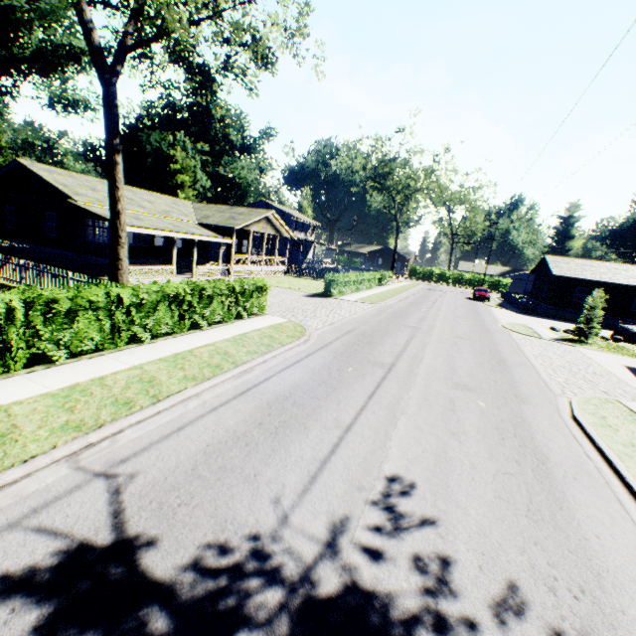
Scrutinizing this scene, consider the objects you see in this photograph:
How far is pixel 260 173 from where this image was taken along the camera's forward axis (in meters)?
65.1

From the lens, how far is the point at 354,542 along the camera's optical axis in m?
4.15

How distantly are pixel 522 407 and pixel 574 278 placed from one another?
33.5 metres

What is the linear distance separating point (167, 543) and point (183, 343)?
23.6 feet

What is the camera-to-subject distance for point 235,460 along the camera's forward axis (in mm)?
5355

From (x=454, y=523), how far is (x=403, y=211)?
56.4m

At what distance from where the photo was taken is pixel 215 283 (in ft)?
40.5

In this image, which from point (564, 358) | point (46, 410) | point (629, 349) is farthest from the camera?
point (629, 349)

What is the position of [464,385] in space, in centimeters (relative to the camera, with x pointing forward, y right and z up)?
(1038, 479, -219)

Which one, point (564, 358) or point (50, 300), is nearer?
point (50, 300)

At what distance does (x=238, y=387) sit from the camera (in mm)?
8039

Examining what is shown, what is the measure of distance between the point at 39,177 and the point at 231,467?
27043mm

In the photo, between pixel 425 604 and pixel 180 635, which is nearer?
pixel 180 635

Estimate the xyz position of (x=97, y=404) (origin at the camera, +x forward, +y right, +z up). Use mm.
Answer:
(6207, -4296, -1697)

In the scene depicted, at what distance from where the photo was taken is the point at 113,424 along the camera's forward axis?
567 centimetres

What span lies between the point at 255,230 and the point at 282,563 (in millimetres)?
29915

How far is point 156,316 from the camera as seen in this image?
1002cm

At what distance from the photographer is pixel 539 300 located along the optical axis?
38.9 m

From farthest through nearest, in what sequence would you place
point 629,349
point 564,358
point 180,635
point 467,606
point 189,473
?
1. point 629,349
2. point 564,358
3. point 189,473
4. point 467,606
5. point 180,635

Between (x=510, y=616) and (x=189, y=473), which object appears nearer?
(x=510, y=616)

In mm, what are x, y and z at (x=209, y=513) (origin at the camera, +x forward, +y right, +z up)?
(4270, -1461, -2622)

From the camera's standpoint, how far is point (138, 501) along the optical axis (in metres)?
4.31

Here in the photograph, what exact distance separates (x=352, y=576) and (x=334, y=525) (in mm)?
705
